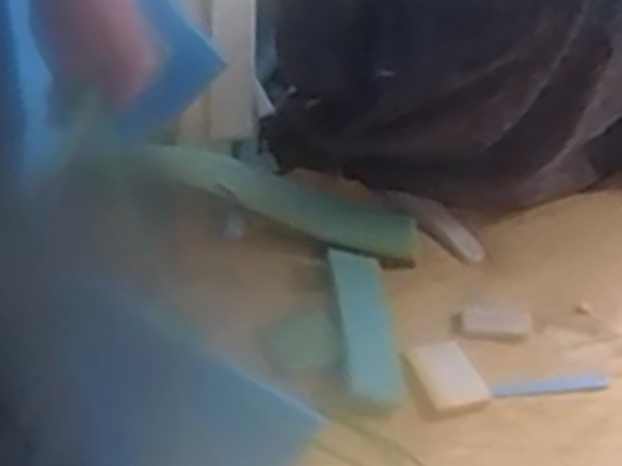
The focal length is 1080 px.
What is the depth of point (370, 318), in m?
1.752
